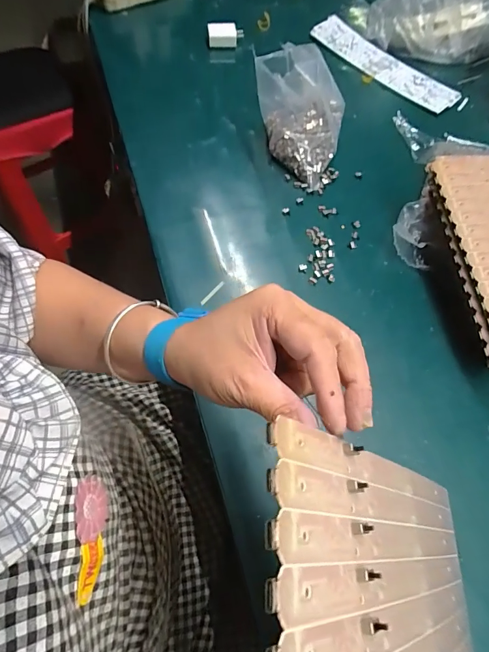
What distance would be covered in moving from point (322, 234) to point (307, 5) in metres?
0.671

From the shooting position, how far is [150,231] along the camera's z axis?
446mm

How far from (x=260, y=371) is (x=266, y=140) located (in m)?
0.467

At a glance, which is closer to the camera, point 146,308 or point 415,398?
point 146,308

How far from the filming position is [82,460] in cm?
25.2

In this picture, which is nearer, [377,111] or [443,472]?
[443,472]

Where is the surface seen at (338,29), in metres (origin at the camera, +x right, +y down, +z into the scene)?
(0.181, -0.569, 0.715)

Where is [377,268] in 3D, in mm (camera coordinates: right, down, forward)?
(164, -70, 459)

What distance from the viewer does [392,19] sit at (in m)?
0.683

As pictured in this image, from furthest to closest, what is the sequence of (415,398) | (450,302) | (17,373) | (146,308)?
(450,302)
(415,398)
(146,308)
(17,373)

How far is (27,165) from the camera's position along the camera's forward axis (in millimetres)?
1333

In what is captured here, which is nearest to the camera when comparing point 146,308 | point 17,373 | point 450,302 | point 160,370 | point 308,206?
point 17,373

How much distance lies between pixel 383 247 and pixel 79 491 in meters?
0.421

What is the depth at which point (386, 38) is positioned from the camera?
0.686m

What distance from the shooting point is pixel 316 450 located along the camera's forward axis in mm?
164

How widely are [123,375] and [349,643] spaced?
8.44 inches

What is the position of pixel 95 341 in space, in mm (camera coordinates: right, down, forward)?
(-112, 12, 281)

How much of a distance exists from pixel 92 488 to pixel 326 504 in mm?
169

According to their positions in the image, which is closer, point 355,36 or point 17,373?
point 17,373

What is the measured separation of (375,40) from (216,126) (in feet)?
1.304

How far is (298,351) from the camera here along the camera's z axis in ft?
0.622

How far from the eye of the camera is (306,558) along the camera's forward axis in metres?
0.135

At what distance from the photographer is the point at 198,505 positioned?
427 mm
